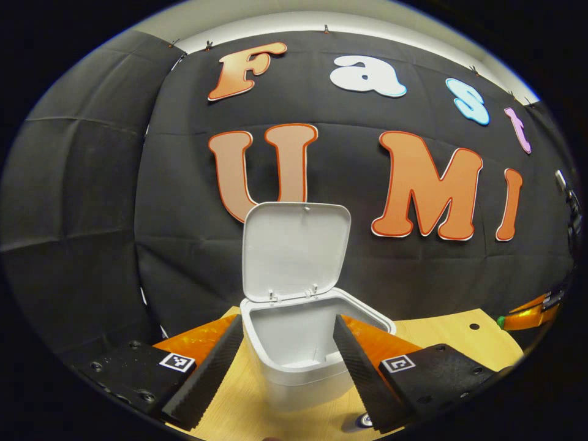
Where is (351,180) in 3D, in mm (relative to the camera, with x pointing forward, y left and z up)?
(508, -157, 124)

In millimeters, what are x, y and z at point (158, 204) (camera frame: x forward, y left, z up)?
(591, 493, 72)

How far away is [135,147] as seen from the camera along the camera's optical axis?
20.43 inches

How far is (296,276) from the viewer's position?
393 millimetres

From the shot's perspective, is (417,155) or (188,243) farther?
(188,243)

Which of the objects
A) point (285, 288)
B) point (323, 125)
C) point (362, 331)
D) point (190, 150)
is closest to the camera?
point (362, 331)

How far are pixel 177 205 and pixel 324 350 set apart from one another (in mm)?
719

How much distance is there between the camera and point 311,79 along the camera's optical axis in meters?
0.47

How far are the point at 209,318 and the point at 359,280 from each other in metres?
0.67

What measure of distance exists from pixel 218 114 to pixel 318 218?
0.53 meters

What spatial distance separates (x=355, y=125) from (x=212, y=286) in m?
0.80

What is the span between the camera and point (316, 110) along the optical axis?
485 mm

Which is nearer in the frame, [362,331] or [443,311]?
[362,331]

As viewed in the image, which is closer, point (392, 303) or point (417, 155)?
point (417, 155)

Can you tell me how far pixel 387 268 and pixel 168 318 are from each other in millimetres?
945

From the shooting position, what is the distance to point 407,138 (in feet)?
1.47

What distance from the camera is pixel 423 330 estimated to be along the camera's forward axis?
0.51m

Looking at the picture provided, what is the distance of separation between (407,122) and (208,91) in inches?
27.32

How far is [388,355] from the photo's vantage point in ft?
0.24

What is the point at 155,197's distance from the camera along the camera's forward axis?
58.3 cm

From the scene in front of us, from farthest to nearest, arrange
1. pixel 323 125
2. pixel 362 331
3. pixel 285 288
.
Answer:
pixel 323 125 > pixel 285 288 > pixel 362 331

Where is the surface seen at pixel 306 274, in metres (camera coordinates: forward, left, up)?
(0.402, -0.027, -0.129)

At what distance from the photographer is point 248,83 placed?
50.6 cm
